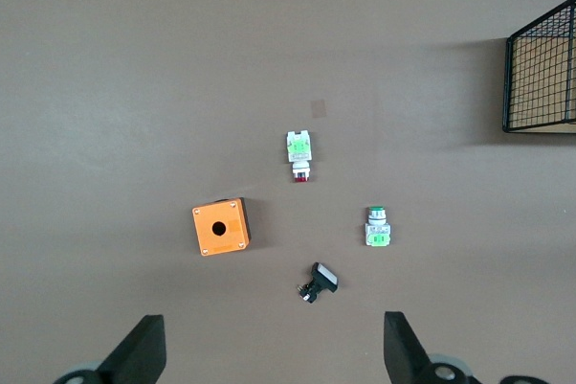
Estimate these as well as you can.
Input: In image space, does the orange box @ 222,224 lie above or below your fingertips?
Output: above
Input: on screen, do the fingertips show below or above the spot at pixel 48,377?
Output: above
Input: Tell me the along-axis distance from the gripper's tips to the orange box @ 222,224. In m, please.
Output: around 0.414 m
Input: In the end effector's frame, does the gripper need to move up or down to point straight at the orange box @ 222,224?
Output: down
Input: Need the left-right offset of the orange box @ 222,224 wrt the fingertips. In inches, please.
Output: 4.4 in to the left
